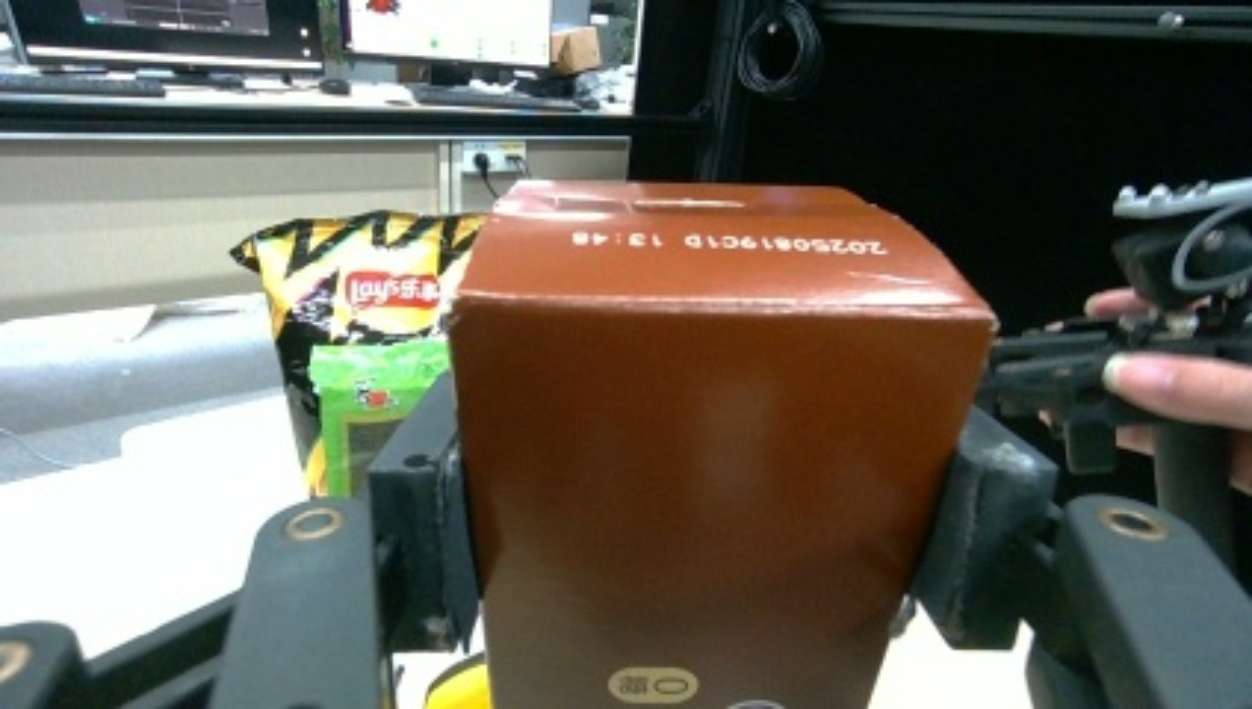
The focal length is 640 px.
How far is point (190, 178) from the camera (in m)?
1.33
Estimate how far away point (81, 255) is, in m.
1.27
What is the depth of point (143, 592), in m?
0.36
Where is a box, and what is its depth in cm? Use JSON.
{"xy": [719, 335], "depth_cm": 6.5}
